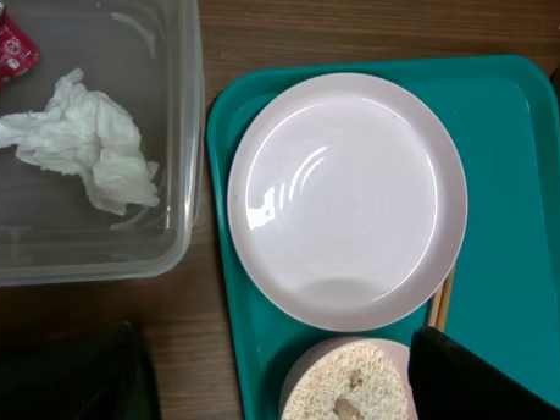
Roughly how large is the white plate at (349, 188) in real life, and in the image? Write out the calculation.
Real span ~ 18.6 cm
Opposite edges: (347, 73), (347, 331)
Span in pixels = 331 - 73 = 258 px
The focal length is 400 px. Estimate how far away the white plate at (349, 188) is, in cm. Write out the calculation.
Depth = focal length * real span / span in pixels = 400 * 18.6 / 258 = 28.8 cm
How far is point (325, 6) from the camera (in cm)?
31.0
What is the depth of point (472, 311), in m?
0.331
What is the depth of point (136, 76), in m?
0.274
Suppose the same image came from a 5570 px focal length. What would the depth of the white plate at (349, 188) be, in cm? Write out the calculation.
Depth = focal length * real span / span in pixels = 5570 * 18.6 / 258 = 401.6 cm
